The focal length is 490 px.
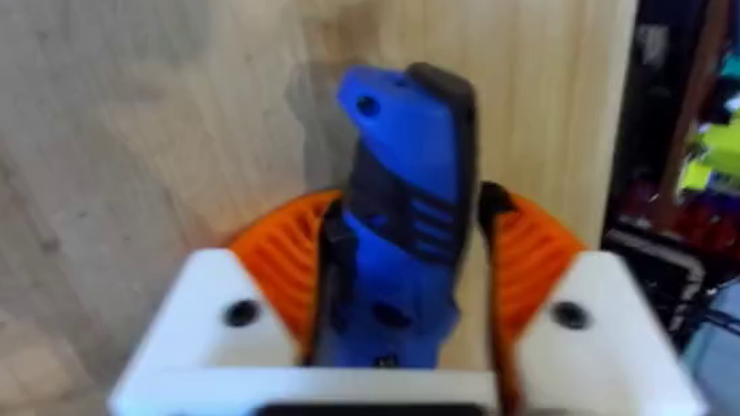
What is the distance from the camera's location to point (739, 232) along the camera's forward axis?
196.9 cm

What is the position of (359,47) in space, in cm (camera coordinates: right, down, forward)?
(-0.4, -6.5, 19.9)

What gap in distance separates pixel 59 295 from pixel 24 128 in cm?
5.1

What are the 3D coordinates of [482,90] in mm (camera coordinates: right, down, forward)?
(63, -66, 270)

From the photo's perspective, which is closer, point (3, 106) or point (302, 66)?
point (3, 106)

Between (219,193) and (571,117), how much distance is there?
0.283 meters

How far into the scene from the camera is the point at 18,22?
0.122m

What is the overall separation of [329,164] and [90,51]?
96 mm

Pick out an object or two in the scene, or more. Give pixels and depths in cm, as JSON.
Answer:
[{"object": "blue screwdriver", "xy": [402, 159], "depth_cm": 17.6}]

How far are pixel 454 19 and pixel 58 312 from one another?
0.652ft

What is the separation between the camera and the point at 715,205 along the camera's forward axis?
6.558 ft

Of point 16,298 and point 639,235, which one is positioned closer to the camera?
point 16,298

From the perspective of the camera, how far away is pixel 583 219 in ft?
1.466

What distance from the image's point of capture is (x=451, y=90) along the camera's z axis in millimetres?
174

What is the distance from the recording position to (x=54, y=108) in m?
0.134

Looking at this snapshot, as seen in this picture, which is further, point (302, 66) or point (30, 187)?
point (302, 66)

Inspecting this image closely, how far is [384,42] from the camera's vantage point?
207mm

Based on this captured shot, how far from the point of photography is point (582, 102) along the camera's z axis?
36.6 cm
